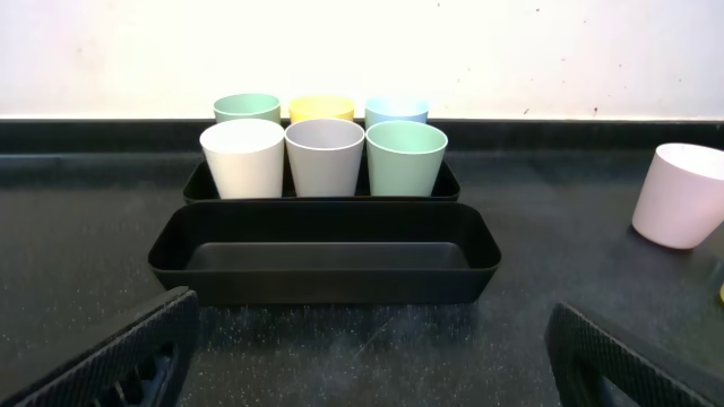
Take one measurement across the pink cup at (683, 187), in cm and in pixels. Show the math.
Physical size ~ 10.7 cm
Endpoints: (672, 246), (692, 144)
Size in pixels = sqrt((692 - 672)**2 + (246 - 144)**2) = 104 px
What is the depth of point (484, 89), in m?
0.547
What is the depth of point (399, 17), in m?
0.488
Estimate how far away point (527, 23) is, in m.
0.502
